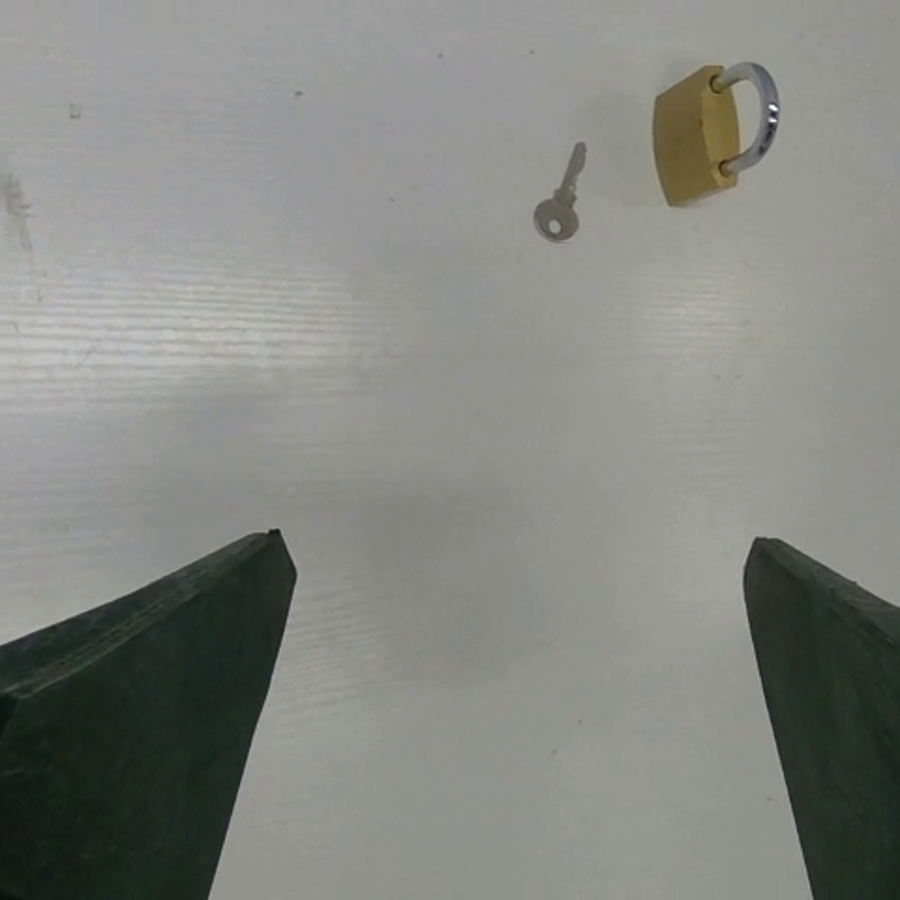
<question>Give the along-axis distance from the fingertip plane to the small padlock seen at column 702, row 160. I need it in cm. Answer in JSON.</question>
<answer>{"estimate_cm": 21.8}</answer>
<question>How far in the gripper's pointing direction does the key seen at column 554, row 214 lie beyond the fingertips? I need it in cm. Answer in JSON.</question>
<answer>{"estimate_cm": 21.3}</answer>
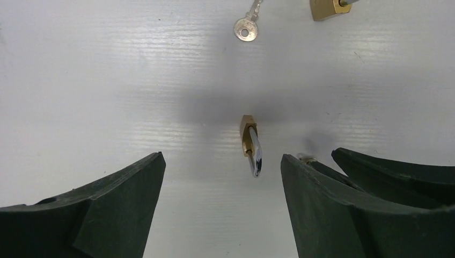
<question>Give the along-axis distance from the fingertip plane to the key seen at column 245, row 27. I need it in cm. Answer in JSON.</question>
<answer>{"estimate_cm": 10.1}</answer>
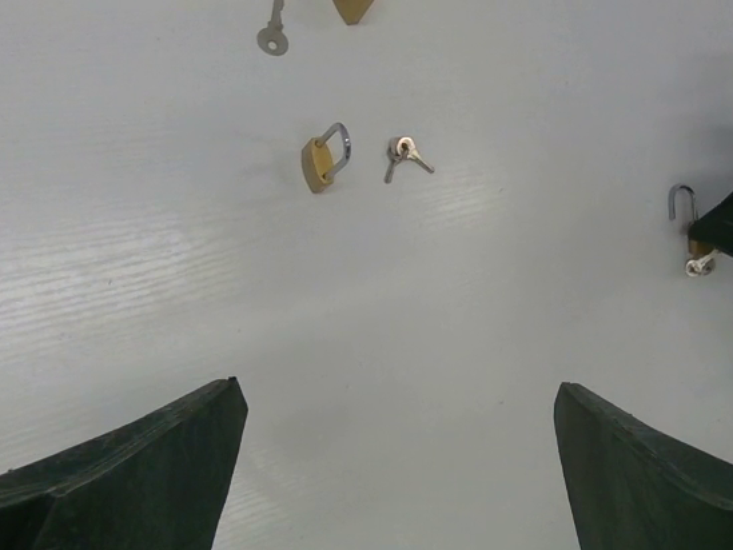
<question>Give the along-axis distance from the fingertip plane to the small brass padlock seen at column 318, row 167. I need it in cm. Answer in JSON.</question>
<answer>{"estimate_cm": 22.3}</answer>
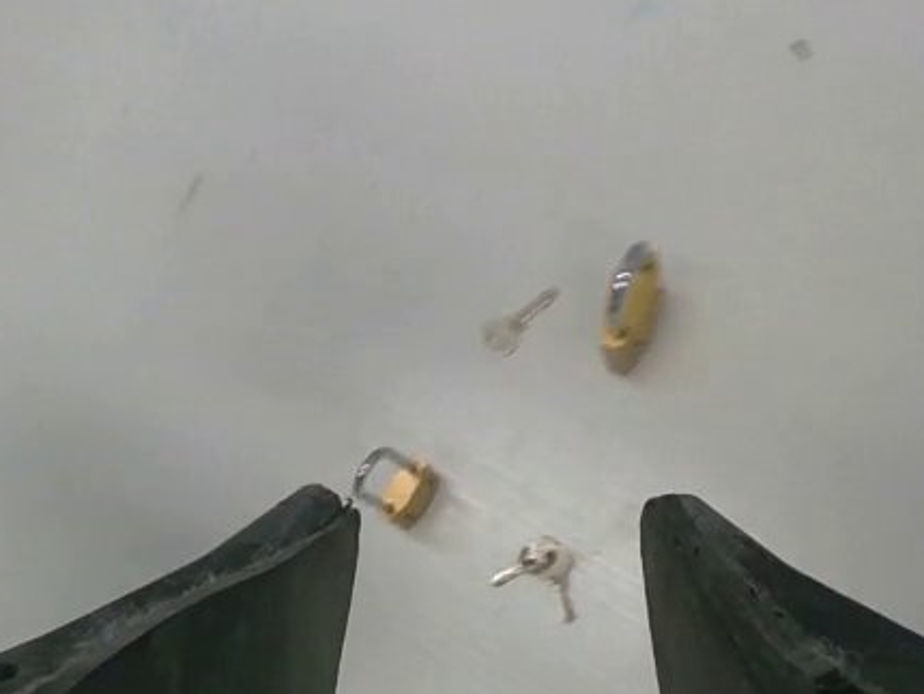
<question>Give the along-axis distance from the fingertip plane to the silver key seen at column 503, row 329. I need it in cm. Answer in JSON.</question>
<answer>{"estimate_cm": 22.8}</answer>
